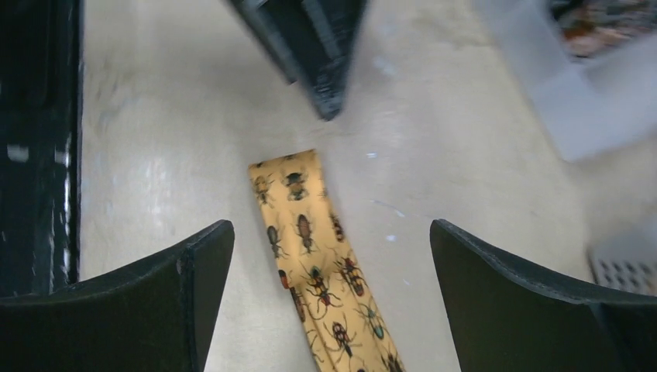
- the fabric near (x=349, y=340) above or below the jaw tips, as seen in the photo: Below.
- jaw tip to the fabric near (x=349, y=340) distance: 134 millimetres.
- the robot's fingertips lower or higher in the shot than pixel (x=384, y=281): Higher.
